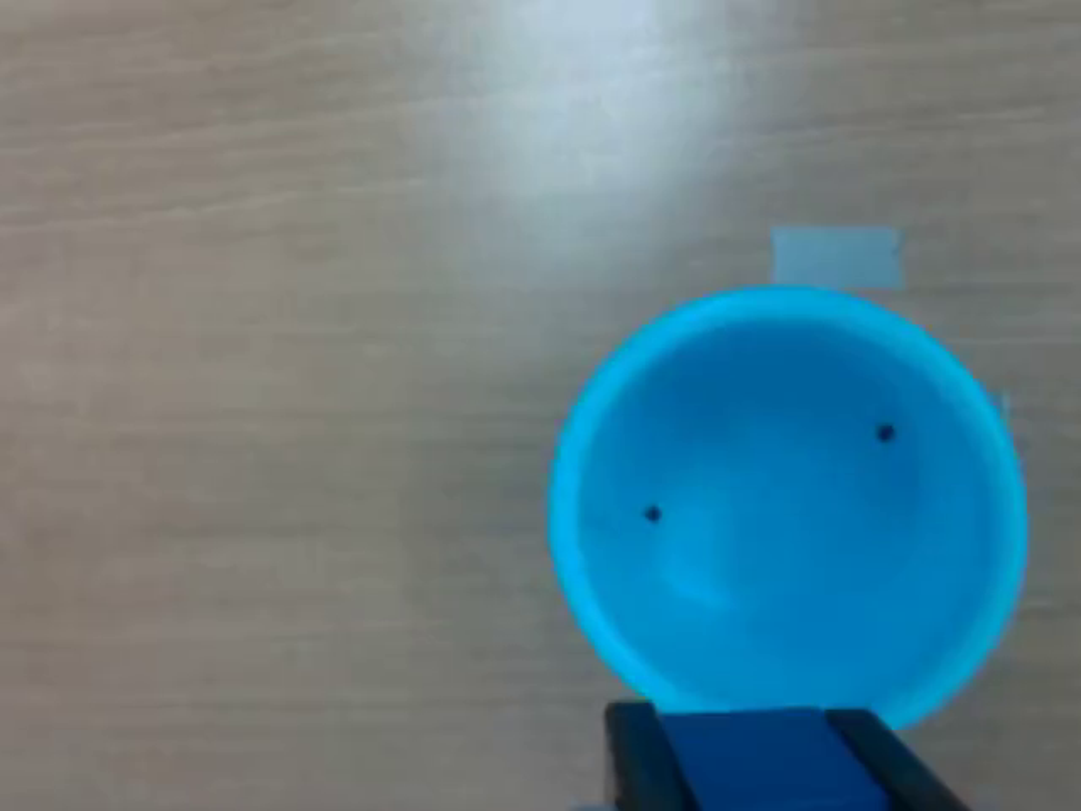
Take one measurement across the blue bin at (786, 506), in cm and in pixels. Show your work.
Real size ≈ 9.8 cm
Opposite edges: (550, 488), (1025, 519)
Apparent size = √((1025 − 550)² + (519 − 488)²) = 476 px
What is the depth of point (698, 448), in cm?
29.3
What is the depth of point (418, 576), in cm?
31.7
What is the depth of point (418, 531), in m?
0.316
